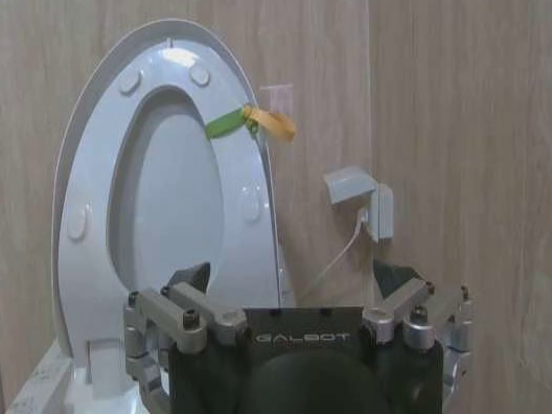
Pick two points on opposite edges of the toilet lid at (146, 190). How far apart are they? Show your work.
True span ≈ 36.4 cm
Edges: (55, 197), (269, 181)
Span in pixels = √((269 - 55)² + (197 - 181)²) = 215 px
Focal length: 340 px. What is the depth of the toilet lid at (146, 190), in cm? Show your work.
Distance from the camera = focal length × true span / span in pixels = 340 × 36.4 / 215 = 57.6 cm
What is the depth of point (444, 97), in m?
0.572
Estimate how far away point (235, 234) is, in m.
0.567
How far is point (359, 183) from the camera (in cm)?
82.6
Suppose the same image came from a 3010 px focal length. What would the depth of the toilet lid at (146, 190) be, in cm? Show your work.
Distance from the camera = focal length × true span / span in pixels = 3010 × 36.4 / 215 = 509.6 cm
